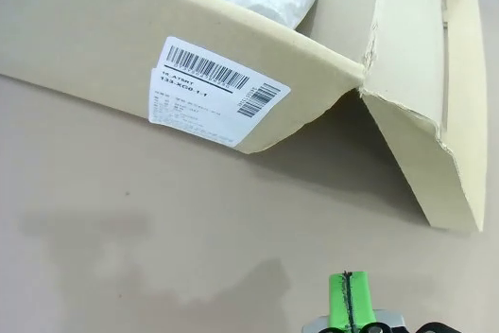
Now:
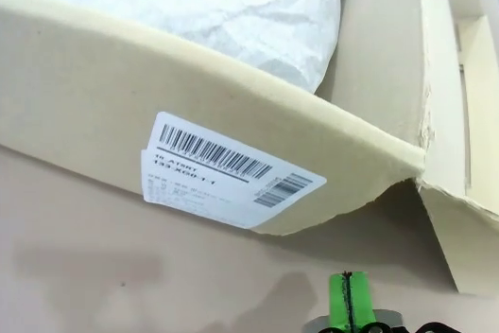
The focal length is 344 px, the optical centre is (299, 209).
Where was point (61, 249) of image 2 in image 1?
[76, 165]
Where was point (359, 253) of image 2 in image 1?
[335, 178]
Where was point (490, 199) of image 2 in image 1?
[464, 143]
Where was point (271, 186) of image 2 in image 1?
[250, 96]
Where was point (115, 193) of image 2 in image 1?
[124, 118]
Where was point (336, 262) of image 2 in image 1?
[314, 184]
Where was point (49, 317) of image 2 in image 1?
[62, 223]
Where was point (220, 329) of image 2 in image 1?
[209, 235]
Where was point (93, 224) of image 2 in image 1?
[104, 144]
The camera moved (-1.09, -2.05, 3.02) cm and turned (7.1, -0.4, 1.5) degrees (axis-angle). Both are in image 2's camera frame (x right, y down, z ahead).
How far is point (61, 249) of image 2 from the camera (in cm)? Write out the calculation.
Match in image 1: (76, 165)
Lens distortion: too large to triangulate
Depth: about 13.8 cm
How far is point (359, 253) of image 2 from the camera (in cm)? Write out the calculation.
Match in image 1: (335, 178)
Lens distortion: small
With the camera's turn undone = (335, 178) rotated by (-7.1, 0.4, -1.5) degrees = (337, 220)
Parallax in y = 220 - 253 = -33 px
Pixels from centre = 220 - 209 = 11 px
Depth = (focal length * move down - pixels from centre * move ahead) / parallax = (344 * (-2.05) - 11 * 3.02) / (-33) = (-705.2 - 33.22) / (-33) = -738.42 / (-33) = 22.4 cm
